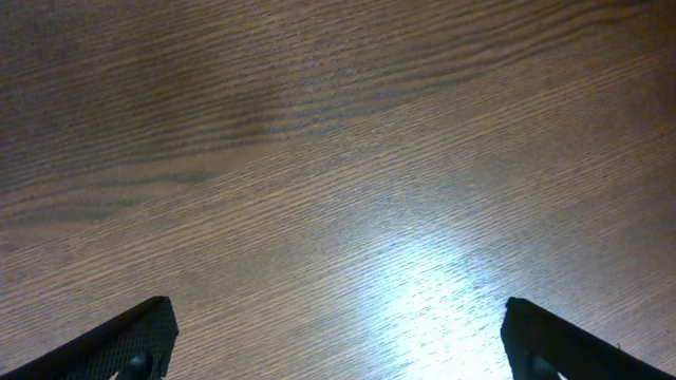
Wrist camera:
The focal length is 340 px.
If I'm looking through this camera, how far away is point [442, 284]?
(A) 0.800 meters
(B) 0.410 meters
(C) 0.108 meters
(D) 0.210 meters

D

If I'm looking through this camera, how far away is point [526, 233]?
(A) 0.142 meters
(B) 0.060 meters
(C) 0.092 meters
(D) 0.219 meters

D

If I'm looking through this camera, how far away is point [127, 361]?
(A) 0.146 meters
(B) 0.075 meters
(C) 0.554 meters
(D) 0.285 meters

B

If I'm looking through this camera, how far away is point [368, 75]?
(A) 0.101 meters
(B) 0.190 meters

B

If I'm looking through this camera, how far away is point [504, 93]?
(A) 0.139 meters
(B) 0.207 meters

B

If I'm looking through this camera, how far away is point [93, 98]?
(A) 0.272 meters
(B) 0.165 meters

B

